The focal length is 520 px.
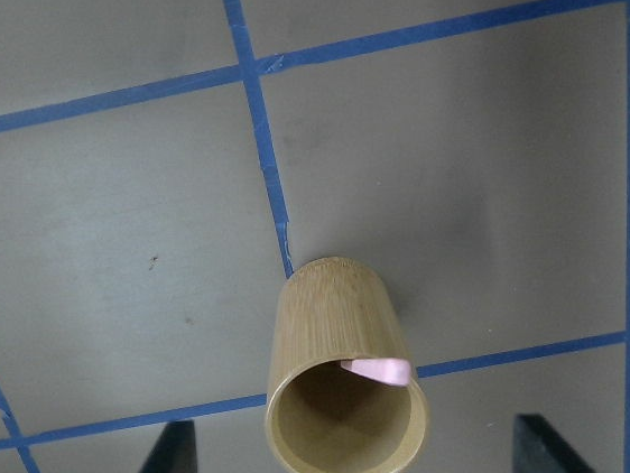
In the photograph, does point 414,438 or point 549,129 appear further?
point 549,129

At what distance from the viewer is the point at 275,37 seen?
31.8cm

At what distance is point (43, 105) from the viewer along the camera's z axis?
0.329m

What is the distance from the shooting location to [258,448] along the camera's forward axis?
41.8cm

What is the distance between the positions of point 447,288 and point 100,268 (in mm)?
246

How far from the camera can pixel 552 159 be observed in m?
0.344

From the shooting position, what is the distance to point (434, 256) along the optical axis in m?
0.365

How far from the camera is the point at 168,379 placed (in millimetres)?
395

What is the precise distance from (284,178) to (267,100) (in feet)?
0.168

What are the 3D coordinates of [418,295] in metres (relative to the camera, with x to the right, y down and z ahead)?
(0.074, 0.042, 0.374)

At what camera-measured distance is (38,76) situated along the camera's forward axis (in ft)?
1.061

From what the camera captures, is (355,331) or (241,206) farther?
(241,206)

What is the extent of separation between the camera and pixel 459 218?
35.6 centimetres

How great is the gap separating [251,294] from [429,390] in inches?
6.17

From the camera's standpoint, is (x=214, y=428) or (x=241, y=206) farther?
(x=214, y=428)

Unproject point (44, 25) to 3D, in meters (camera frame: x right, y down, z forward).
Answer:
(-0.164, -0.128, 0.314)

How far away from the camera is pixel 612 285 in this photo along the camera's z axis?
374mm

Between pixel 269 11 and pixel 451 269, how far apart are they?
0.682 feet

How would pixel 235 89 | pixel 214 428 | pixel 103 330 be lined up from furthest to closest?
pixel 214 428, pixel 103 330, pixel 235 89

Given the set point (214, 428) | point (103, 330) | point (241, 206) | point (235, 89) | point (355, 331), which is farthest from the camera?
point (214, 428)

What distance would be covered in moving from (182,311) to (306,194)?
0.411 ft

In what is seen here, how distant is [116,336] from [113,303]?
0.027 m

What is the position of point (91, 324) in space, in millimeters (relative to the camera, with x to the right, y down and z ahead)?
(-163, 64, 380)
